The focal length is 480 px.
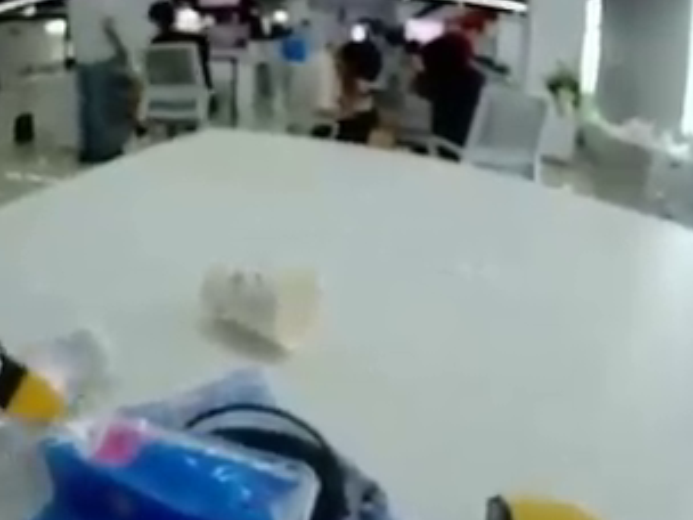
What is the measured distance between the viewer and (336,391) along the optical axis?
357 millimetres

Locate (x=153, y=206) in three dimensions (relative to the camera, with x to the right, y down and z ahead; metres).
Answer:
(-0.281, -0.083, 0.674)

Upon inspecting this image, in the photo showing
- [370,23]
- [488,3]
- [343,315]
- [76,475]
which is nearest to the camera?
[76,475]

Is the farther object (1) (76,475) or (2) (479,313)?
(2) (479,313)

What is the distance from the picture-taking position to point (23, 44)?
13.251 feet

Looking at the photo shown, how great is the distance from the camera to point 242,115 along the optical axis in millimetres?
3828

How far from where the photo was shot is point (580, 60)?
15.658ft

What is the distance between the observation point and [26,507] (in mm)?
208

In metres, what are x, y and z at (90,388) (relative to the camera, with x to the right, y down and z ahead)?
(-0.183, 0.094, 0.307)

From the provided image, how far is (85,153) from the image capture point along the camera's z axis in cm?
333.1

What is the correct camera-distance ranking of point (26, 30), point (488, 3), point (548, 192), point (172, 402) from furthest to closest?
point (488, 3) → point (26, 30) → point (548, 192) → point (172, 402)

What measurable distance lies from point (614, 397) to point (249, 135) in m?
1.05

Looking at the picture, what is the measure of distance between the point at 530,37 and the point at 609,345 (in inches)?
214.16

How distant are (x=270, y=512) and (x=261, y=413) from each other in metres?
0.11

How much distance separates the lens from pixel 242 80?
3669mm

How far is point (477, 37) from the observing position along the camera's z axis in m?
5.17

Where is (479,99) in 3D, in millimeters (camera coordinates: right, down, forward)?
(662, -747, 2156)

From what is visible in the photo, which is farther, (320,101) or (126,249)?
(320,101)

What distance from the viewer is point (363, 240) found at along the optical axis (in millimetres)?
631

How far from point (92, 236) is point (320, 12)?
3095mm

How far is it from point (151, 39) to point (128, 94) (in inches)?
21.90

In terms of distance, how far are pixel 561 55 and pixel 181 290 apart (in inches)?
222.50

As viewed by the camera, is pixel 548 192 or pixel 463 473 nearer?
pixel 463 473
